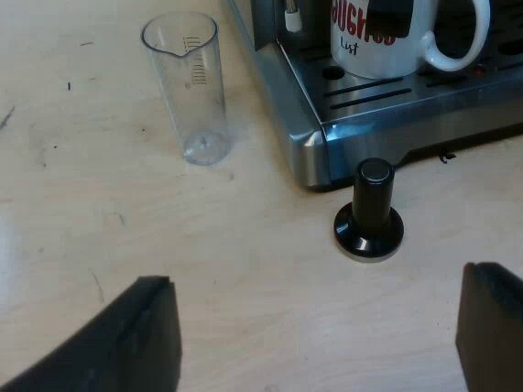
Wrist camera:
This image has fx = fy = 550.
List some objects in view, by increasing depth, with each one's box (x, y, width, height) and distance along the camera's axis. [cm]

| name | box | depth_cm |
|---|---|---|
| black coffee tamper | [334, 158, 70, 104] | 37.8 |
| clear plastic measuring cup | [142, 12, 88, 153] | 41.0 |

